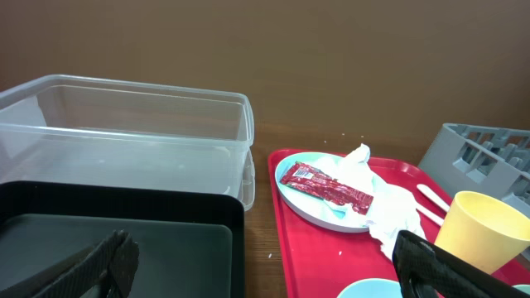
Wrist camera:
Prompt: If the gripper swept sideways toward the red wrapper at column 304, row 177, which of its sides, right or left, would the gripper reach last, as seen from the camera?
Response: right

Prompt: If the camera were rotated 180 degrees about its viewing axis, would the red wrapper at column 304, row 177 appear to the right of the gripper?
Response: no

